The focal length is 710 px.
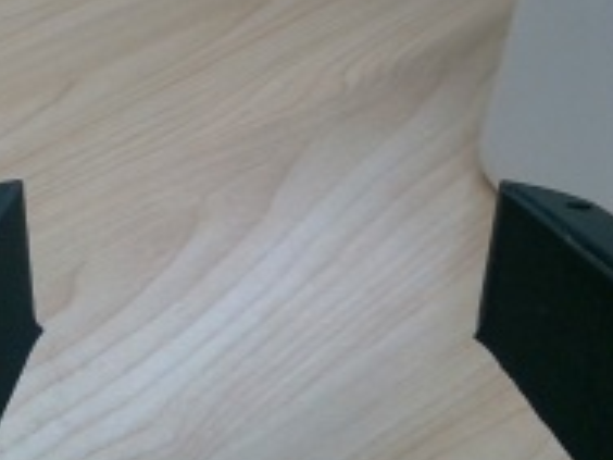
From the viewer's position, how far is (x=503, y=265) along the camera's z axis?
0.357 ft

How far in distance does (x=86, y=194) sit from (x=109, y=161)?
0.019m

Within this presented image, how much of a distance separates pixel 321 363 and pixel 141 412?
5.8cm

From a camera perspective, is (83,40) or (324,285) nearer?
(324,285)

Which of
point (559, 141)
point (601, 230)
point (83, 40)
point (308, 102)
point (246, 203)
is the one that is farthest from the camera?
point (83, 40)

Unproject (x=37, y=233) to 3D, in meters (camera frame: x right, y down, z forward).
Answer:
(-0.100, 0.001, 0.252)

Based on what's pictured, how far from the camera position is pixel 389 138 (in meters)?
0.299

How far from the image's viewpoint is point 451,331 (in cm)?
23.9

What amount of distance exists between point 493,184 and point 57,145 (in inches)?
6.85

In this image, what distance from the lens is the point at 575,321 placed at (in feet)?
0.304

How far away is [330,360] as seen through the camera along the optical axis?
228 mm

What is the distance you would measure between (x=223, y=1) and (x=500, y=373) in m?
0.233

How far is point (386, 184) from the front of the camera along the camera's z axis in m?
0.281

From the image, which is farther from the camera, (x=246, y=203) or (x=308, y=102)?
(x=308, y=102)

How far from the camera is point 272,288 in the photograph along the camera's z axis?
24.5cm

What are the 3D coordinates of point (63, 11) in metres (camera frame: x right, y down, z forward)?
(-0.125, -0.113, 0.350)

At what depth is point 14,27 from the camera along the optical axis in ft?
1.107

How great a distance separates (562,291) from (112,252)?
7.27 inches

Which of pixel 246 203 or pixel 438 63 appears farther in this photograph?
pixel 438 63

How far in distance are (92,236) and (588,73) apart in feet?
0.559

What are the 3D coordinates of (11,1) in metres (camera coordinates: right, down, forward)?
(-0.155, -0.121, 0.354)

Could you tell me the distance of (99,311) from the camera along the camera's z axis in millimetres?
233

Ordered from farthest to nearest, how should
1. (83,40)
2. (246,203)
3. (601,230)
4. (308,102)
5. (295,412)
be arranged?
(83,40), (308,102), (246,203), (295,412), (601,230)
